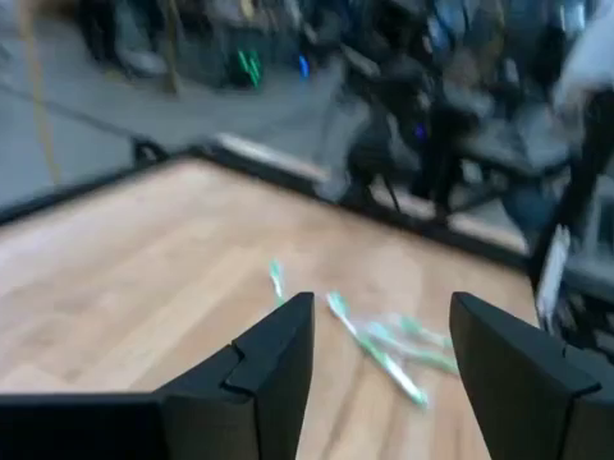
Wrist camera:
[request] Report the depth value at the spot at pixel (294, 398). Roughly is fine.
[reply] 82 millimeters
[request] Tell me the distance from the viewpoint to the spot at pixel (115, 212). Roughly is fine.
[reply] 650 millimeters
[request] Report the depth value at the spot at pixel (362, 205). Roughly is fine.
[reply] 819 millimeters
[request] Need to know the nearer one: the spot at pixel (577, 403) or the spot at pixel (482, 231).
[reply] the spot at pixel (577, 403)
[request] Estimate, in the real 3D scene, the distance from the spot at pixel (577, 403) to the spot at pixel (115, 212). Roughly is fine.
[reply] 680 millimeters
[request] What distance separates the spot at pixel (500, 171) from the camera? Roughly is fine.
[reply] 1220 millimeters
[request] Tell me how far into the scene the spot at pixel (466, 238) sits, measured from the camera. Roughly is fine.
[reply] 799 millimeters
